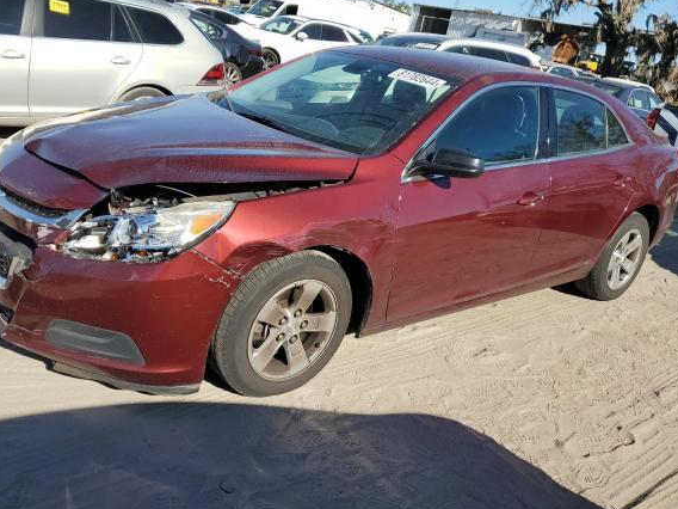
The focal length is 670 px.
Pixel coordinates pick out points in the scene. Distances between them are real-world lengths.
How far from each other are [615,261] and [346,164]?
9.19ft

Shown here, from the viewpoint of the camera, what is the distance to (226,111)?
395cm

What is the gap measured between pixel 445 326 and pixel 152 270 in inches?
89.6

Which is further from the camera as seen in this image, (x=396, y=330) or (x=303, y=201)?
(x=396, y=330)

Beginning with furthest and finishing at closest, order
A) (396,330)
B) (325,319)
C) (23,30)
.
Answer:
1. (23,30)
2. (396,330)
3. (325,319)

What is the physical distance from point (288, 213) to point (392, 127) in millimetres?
943

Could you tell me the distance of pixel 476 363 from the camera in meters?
4.04

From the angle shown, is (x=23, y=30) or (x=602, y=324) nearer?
(x=602, y=324)

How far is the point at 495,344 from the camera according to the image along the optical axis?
170 inches

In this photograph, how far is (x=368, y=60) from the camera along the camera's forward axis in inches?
167

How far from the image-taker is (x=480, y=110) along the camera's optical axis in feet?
12.6

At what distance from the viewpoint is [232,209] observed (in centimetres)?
289

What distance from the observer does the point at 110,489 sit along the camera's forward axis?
258 cm

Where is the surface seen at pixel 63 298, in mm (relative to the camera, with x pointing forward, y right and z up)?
(2771, -1131, -179)

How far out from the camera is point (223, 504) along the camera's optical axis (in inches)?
103

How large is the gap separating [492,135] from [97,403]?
2.55m

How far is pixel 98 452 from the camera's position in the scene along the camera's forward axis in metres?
2.76

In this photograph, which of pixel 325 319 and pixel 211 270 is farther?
pixel 325 319

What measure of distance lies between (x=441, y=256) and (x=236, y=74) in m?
9.45

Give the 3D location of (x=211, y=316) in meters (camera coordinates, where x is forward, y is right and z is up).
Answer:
(2.89, -0.54, -0.26)

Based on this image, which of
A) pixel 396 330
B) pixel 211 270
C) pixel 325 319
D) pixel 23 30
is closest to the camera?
pixel 211 270

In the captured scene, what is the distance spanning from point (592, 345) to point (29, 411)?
3480 millimetres

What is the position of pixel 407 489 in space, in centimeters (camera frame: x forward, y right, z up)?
(290, 29, -100)
